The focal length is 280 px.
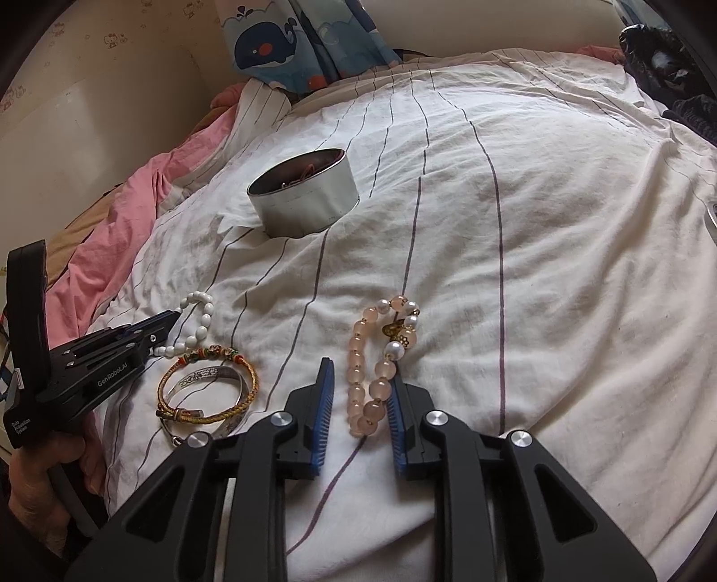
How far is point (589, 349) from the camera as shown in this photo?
8.2 cm

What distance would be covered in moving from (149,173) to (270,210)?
48.2 cm

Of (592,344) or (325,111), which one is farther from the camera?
(325,111)

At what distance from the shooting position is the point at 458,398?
0.10 meters

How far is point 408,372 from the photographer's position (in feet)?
0.38

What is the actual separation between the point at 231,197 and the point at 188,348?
0.20 metres

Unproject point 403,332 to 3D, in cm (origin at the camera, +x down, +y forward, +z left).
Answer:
(1.4, 12.1, -1.9)

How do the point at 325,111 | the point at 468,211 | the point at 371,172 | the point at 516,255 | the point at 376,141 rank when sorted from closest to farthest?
the point at 516,255, the point at 468,211, the point at 371,172, the point at 376,141, the point at 325,111

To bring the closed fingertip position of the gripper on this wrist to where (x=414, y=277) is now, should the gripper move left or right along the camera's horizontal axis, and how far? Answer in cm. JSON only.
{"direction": "right", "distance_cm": 2.8}

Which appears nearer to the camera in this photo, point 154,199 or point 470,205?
point 470,205

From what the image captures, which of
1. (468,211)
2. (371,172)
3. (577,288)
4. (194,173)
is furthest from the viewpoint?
(194,173)

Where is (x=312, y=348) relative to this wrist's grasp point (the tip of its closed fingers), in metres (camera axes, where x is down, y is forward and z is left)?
(-0.012, 0.010, 0.025)

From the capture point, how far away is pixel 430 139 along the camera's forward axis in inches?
10.05

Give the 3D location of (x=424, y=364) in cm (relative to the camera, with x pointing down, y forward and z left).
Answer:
(2.7, 11.4, -2.7)

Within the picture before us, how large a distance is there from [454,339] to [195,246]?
28.6 cm

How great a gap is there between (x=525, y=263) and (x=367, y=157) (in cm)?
23.4

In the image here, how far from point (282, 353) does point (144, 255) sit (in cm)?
38.7

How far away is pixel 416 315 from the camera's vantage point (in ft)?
0.42

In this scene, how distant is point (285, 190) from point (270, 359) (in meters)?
0.13

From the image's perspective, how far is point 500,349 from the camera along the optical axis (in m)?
0.10

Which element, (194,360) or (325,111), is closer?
(194,360)

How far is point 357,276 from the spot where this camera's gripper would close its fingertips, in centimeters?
5.9

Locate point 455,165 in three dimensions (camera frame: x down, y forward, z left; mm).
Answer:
(-103, 183, -72)

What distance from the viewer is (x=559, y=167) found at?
14.3cm

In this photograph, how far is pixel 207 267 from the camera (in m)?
0.23

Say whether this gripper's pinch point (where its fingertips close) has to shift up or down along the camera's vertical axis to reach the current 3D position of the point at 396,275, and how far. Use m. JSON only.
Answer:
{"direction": "up", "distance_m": 0.051}

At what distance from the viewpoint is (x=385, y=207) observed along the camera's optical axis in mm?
174
